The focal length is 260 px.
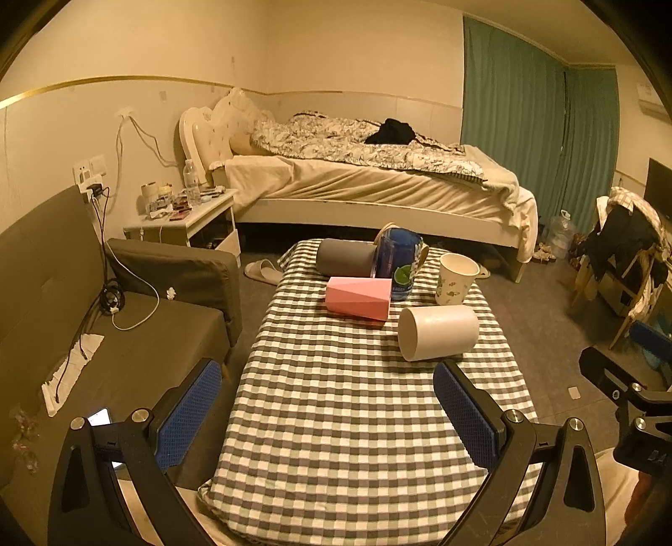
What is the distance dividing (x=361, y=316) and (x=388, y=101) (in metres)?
2.64

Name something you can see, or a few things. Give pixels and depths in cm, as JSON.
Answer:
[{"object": "grey cup", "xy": [347, 257], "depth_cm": 44.2}, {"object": "pink faceted cup", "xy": [359, 297], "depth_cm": 36.8}, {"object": "blue cup", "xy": [399, 263], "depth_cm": 39.2}, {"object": "patterned paper cup", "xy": [456, 279], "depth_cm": 37.3}, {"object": "checkered table", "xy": [336, 420], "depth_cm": 26.1}, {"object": "grey sofa", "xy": [126, 336], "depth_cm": 58.5}]

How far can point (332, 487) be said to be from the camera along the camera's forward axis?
0.20 meters

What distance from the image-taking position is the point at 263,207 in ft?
4.37

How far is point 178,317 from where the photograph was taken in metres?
0.67

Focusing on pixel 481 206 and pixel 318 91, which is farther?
pixel 318 91

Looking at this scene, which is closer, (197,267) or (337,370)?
(337,370)

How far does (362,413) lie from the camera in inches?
10.57

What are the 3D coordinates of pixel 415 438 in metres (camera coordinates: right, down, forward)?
(0.098, 0.166, 0.239)

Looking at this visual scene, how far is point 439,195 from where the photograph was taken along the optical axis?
1205 mm

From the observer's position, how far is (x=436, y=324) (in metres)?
0.30

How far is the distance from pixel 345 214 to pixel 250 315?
696mm

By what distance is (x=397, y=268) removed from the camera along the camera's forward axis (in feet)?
1.31

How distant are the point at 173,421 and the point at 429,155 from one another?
1530 millimetres

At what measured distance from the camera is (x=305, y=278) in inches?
18.75

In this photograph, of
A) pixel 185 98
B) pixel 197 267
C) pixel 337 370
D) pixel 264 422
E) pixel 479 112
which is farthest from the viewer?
pixel 479 112

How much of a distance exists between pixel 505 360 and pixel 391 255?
248mm

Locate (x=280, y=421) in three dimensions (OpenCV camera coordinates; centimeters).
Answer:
(-5.0, 14.8, 25.5)
